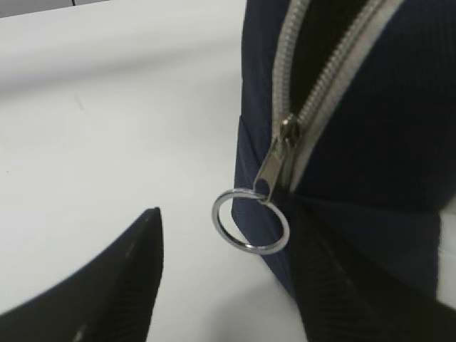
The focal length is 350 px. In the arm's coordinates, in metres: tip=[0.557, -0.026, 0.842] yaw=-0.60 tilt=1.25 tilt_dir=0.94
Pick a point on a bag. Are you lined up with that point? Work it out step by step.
Bag: pixel (399, 142)
Where the gripper would land if lowered straight down: (207, 335)
Offset right in the image ~ 0.046 m
Offset up in the image ~ 0.005 m
Image right, in the arm's axes = (cos(yaw), sin(yaw)) = (cos(-0.60), sin(-0.60)) = (0.825, -0.565)
Image up, in the arm's axes = (-sin(yaw), cos(yaw)) = (0.565, 0.825)
Move = offset right * image right + offset up * image up = 0.046 * (0.825, -0.565) + 0.005 * (0.565, 0.825) = (0.041, -0.022) m
Target = tip + move = (0.557, -0.026) + (0.041, -0.022) = (0.598, -0.048) m
Distance to move = sqrt(0.041**2 + (-0.022)**2) = 0.047 m
Lined up (within 0.02 m)? 0.047 >= 0.02, so no
